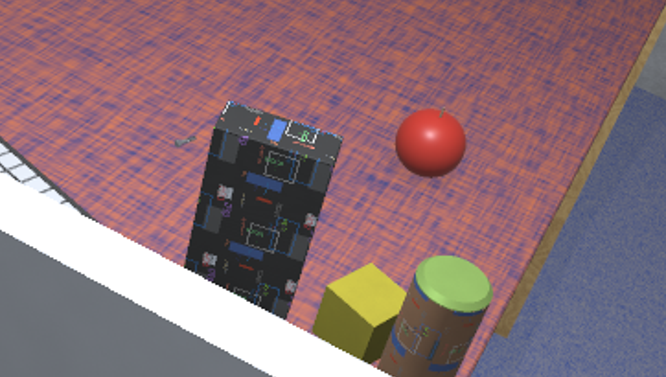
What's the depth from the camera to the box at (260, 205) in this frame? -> Roughly 79.3 centimetres from the viewpoint.
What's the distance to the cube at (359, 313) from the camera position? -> It's roughly 81.7 centimetres from the lens.
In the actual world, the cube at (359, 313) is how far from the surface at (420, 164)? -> Around 24.9 centimetres.
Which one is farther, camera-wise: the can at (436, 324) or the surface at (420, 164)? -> The surface at (420, 164), it's more distant.
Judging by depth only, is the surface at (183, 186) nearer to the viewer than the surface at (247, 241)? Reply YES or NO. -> NO
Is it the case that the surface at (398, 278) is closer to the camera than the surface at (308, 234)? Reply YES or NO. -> NO
